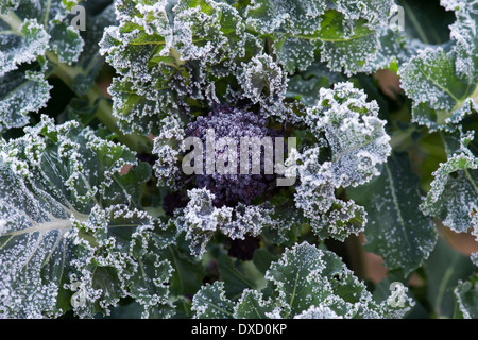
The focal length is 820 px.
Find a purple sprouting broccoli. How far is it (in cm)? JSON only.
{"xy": [234, 131], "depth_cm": 55.2}
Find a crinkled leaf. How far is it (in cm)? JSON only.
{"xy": [299, 291], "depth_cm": 56.9}
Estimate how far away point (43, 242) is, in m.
0.57
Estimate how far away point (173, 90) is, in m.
0.59
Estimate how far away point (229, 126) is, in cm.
55.7
